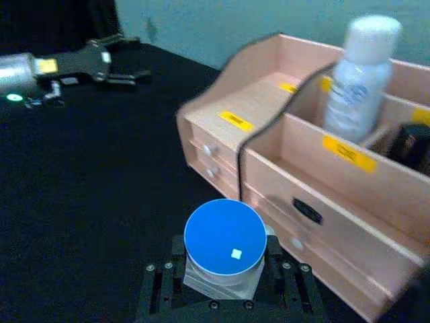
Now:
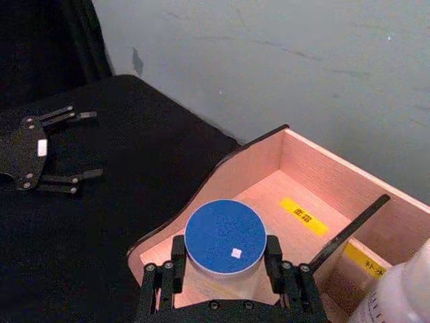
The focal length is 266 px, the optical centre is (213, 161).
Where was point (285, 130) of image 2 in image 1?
[280, 35]
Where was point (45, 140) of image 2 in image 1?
[107, 53]
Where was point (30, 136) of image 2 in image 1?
[95, 50]
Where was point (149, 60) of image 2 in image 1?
[162, 24]
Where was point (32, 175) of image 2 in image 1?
[102, 73]
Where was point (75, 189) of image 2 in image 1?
[133, 82]
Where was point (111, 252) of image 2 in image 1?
[153, 146]
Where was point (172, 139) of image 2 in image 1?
[188, 81]
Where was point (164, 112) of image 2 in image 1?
[179, 65]
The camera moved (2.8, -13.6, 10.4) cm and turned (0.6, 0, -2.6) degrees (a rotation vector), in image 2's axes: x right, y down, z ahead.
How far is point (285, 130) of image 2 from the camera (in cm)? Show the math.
Match in image 1: (280, 35)
Lens distortion: small
Without the rotation = (280, 35) rotated by (-0.6, 0, 2.6) degrees = (285, 42)
Shift in y = 42 - 130 = -88 px
Pixels from centre = 42 - 161 = -119 px
Depth = (focal length · move down - pixels from centre · move ahead) / shift = (266 · (-13.6) - (-119) · 10.4) / (-88) = (-3617.6 - (-1237.6)) / (-88) = -2380 / (-88) = 27.0 cm
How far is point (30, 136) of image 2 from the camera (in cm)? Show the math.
Match in image 1: (95, 50)
Lens distortion: small
Without the rotation = (95, 50) rotated by (-0.6, 0, 2.6) degrees = (101, 48)
Shift in y = 48 - 136 = -88 px
Pixels from centre = 48 - 161 = -113 px
Depth = (focal length · move down - pixels from centre · move ahead) / shift = (266 · (-13.6) - (-113) · 10.4) / (-88) = (-3617.6 - (-1175.2)) / (-88) = -2442.4 / (-88) = 27.8 cm
